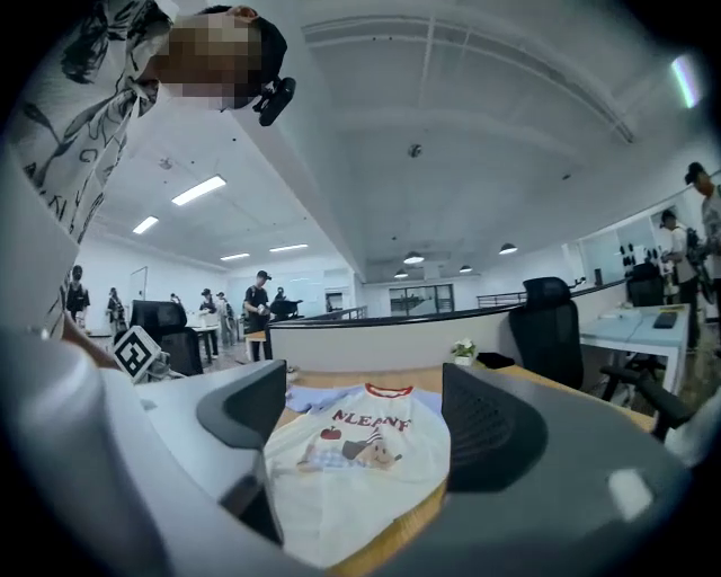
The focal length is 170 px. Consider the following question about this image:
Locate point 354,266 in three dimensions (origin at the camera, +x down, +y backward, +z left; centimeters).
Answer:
(-44.2, -483.2, 18.1)

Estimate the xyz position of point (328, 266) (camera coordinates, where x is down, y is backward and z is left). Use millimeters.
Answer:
(-544, -5912, 1133)

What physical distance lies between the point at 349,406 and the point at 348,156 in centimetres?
324.9

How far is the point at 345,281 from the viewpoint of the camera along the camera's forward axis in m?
5.970

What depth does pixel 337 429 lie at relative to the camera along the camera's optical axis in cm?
37.9

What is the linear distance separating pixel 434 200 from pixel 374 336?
4.028 meters

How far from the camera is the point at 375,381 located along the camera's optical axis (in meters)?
0.700

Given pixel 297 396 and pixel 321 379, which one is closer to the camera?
pixel 297 396

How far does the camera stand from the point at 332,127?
193.3 centimetres

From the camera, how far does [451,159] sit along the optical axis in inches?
98.69

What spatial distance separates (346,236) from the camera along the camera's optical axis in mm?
2983

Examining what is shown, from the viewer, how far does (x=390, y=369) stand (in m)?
0.819

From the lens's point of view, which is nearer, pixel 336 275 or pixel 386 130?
pixel 386 130

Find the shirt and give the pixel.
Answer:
(362, 463)

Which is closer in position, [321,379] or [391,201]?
[321,379]

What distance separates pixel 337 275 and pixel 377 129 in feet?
15.063

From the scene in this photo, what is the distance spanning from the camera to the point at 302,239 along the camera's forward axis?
17.850 ft

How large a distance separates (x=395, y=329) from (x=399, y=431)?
1.692 feet
